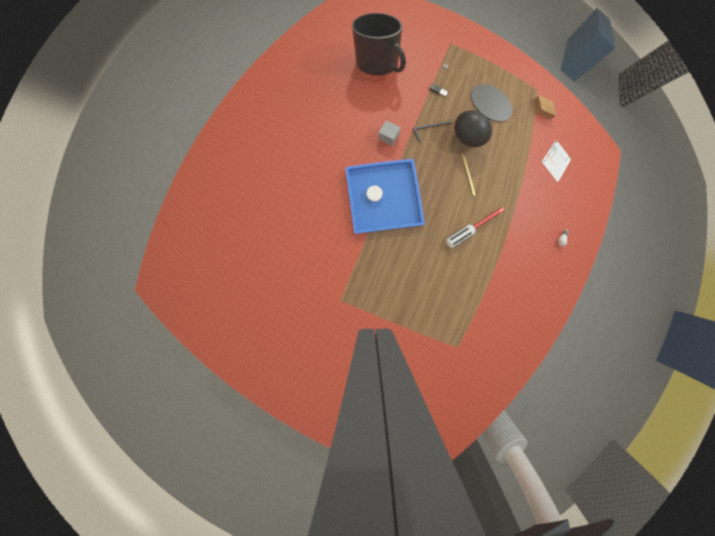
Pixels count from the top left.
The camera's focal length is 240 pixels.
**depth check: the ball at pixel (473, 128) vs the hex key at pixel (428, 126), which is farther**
The hex key, it's more distant.

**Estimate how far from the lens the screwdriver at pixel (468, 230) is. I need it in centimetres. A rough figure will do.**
It's 35 centimetres away.

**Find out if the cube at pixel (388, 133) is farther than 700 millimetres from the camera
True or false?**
False

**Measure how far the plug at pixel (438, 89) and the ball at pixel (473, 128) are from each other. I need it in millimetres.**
Approximately 127 millimetres.

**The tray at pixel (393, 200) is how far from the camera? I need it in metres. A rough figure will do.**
Estimated at 0.37 metres.

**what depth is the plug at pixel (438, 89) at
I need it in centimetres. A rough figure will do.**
The plug at pixel (438, 89) sits about 34 centimetres away.

